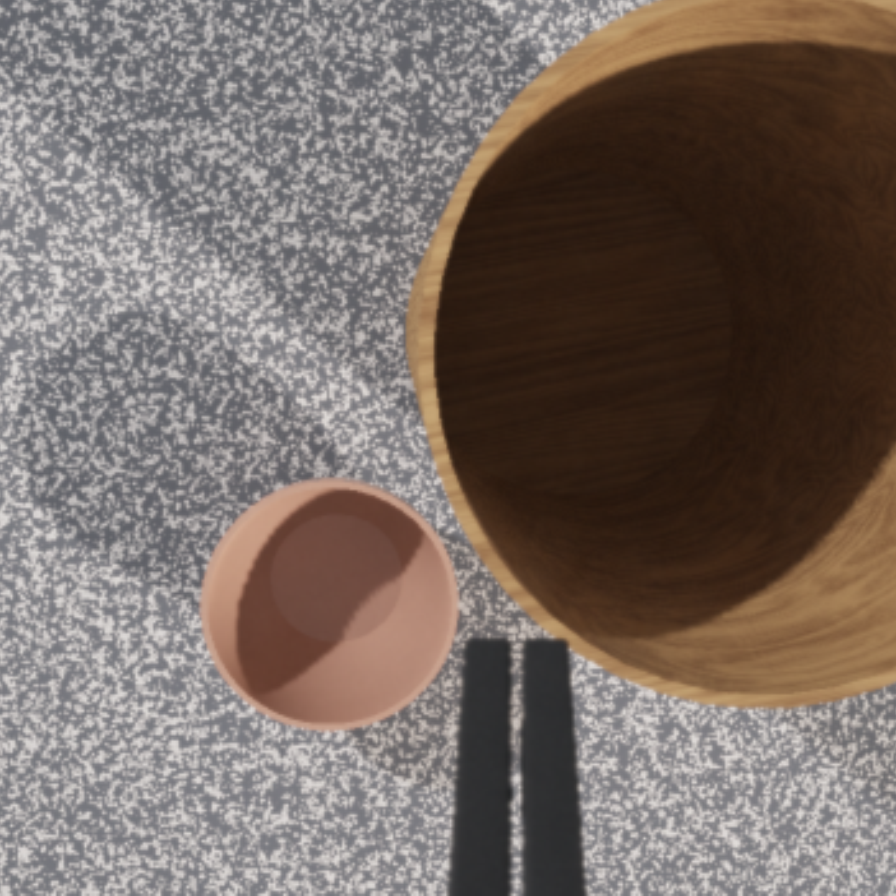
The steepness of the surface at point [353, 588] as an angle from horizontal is 0°.
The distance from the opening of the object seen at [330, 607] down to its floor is 1.7 inches.
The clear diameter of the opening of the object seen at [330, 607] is 3.4 inches.
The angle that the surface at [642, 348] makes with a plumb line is 90°.
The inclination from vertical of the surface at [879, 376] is 0°.
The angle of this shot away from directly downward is 7°.
